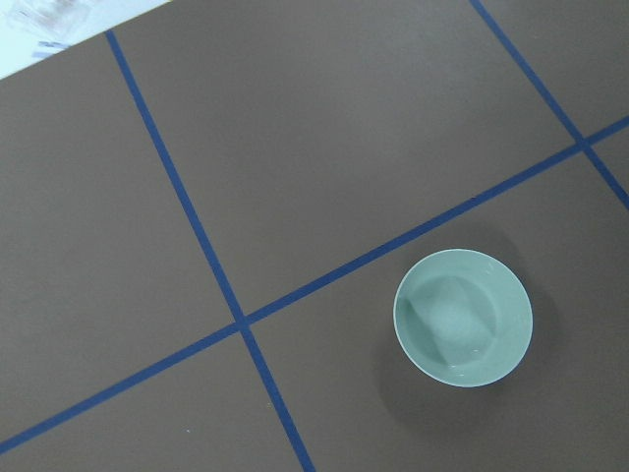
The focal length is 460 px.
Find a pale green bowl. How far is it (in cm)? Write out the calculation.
Pixel: (462, 307)
Edge pixels: (412, 267), (513, 368)
Size in the image = √((513 - 412)² + (368 - 267)²) = 143 px
Real size ≈ 12.2 cm
Distance = focal length × real size / size in the image = 460 × 12.2 / 143 = 39.2 cm
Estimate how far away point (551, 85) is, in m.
0.507
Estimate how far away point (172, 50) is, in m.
0.568
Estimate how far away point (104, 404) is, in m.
0.454
